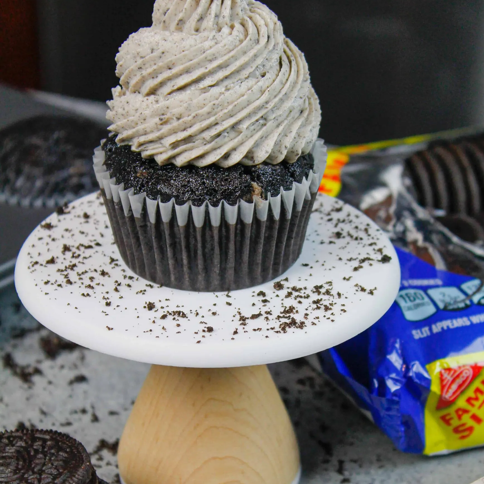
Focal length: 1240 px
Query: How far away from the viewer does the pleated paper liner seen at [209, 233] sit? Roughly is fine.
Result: around 40 cm
